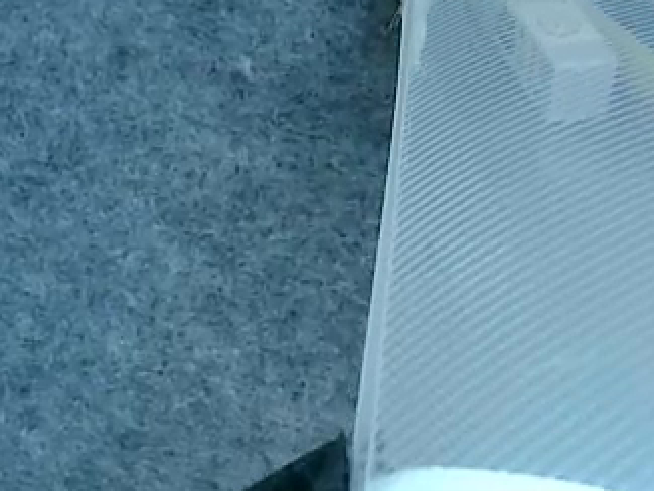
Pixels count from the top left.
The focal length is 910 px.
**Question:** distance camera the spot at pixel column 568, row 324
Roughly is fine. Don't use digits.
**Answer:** Twenty centimetres

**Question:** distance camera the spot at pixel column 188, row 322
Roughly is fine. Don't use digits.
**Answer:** Twenty-five centimetres

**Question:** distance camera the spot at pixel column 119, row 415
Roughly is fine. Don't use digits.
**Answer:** Twenty-five centimetres

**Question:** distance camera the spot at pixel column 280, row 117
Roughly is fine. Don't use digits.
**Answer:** Twenty-six centimetres

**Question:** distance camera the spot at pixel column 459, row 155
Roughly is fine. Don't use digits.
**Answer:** Twenty-three centimetres

